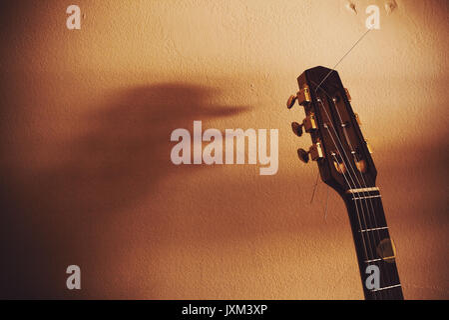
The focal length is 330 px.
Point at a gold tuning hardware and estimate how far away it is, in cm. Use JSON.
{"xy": [305, 125], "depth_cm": 51.1}
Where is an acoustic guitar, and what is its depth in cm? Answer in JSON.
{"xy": [347, 174], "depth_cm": 50.8}
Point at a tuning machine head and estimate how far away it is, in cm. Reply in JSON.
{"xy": [311, 153], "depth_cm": 50.5}
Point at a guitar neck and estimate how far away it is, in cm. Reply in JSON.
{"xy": [373, 243], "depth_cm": 49.7}
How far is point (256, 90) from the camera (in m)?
0.654
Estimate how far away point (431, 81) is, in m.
0.668
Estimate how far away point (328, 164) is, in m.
0.497
